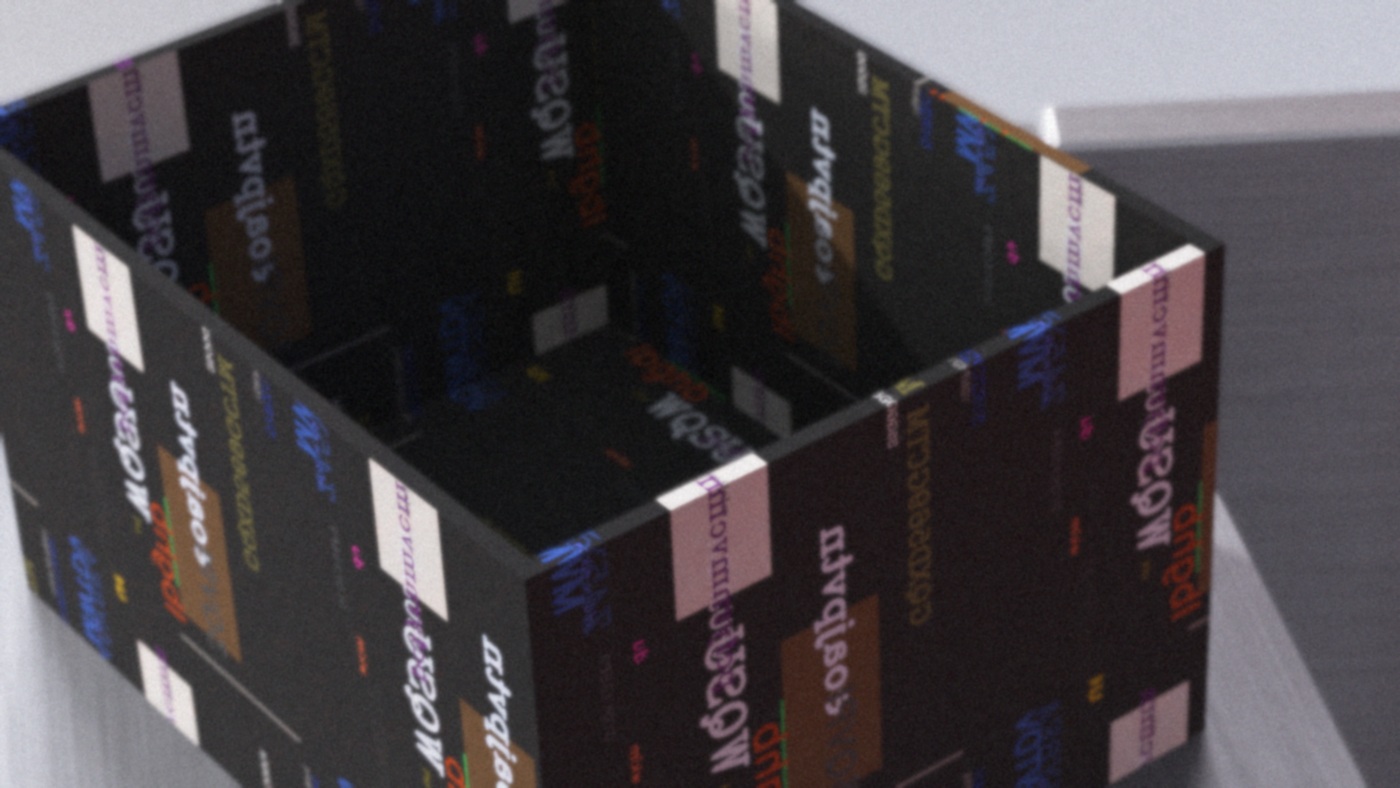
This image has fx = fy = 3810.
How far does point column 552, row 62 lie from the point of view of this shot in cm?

54.8 centimeters

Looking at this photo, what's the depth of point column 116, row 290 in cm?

46.6 centimeters

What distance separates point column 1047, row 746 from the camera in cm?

47.6 centimeters

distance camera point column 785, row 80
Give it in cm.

51.5 centimeters

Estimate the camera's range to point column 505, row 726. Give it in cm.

42.3 centimeters

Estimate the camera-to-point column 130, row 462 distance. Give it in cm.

48.4 centimeters

